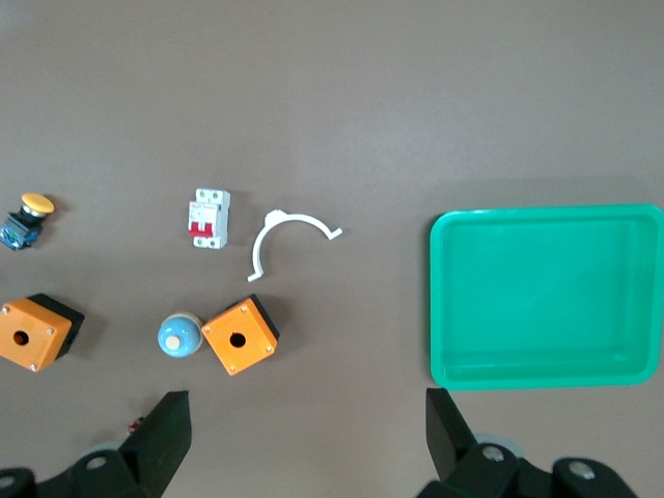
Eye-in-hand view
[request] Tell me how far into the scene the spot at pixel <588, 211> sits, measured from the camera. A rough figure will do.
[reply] approx. 56 cm
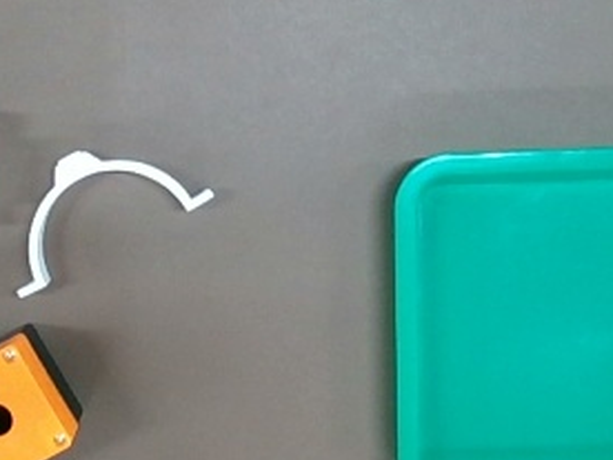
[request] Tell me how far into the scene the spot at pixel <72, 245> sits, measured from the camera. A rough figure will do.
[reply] approx. 59 cm
